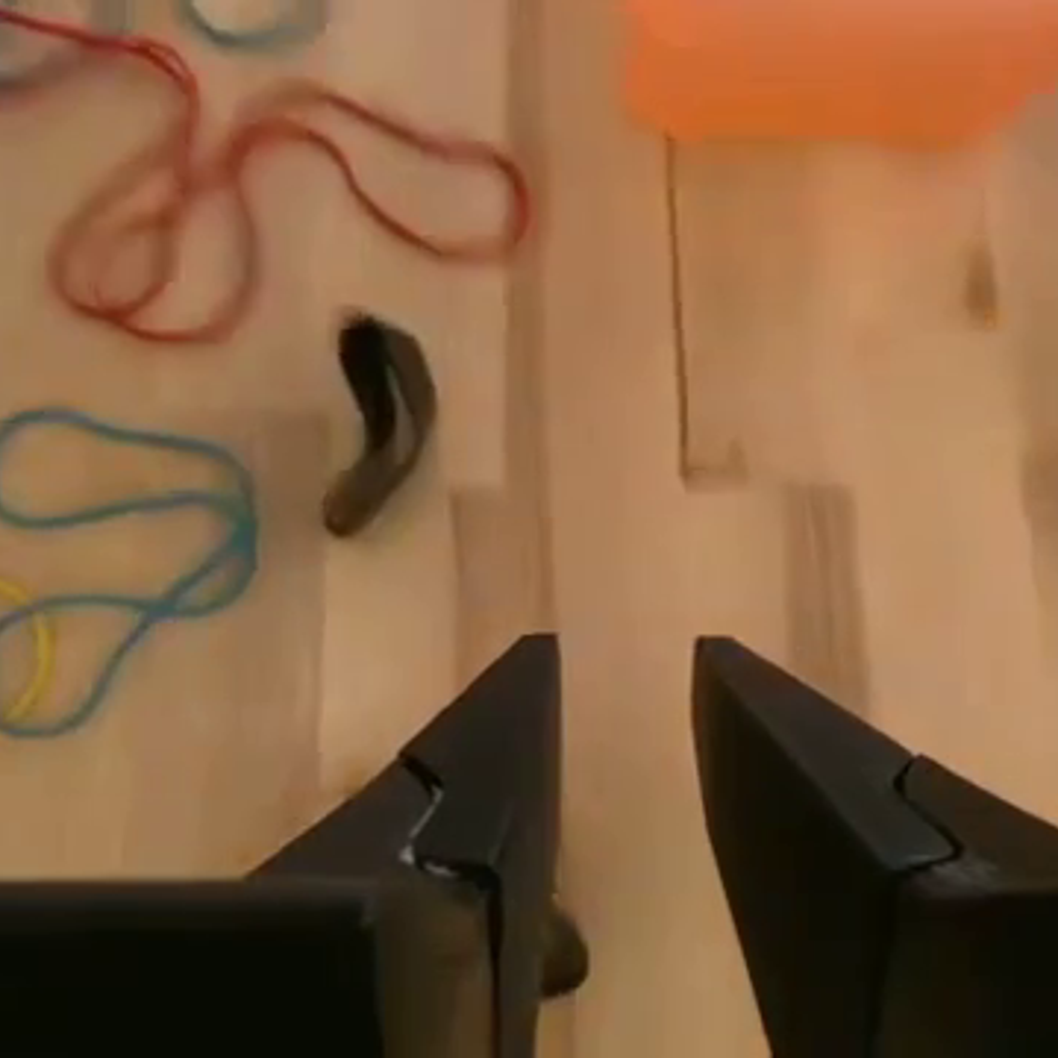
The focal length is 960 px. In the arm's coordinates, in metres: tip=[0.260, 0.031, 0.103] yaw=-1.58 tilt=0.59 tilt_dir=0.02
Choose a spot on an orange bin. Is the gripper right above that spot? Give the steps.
Orange bin: at (903, 72)
Spot straight below the gripper: (612, 716)
Offset right in the image ≈ 0.070 m
Offset up in the image ≈ 0.148 m
Image right, in the arm's axes = (cos(yaw), sin(yaw)) = (cos(-1.58), sin(-1.58)) = (-0.009, -1.000)
Image up, in the arm's axes = (-sin(yaw), cos(yaw)) = (1.000, -0.009)
Move = offset right × image right + offset up × image up = 0.070 × (-0.009, -1.000) + 0.148 × (1.000, -0.009) = (0.147, -0.071) m
Target = tip + move = (0.260, 0.031) + (0.147, -0.071) = (0.407, -0.040) m
Distance to move = √(0.147² + (-0.071)²) = 0.163 m
Lined up (within 0.02 m)? 0.163 ≥ 0.02, so no
